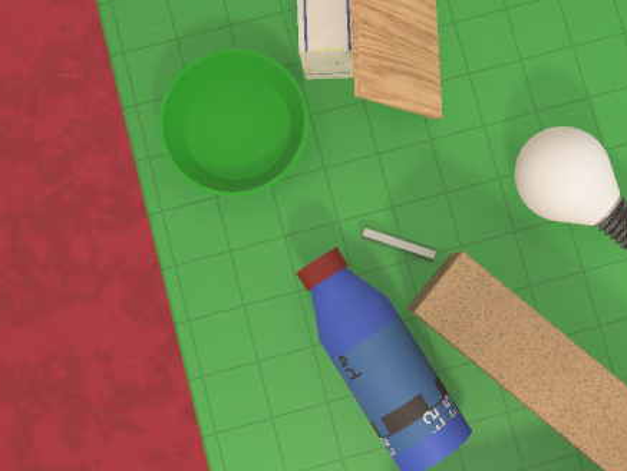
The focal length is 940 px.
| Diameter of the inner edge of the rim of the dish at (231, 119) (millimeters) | 87 |
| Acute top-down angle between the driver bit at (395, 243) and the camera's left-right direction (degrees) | 19 |
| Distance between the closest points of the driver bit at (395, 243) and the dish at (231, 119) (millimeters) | 59 |
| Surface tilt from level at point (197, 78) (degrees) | 61 |
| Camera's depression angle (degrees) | 86 |
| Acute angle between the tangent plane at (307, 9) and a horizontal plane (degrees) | 0 |
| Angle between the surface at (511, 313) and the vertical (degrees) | 90 |
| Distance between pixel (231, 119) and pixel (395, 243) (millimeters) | 131 |
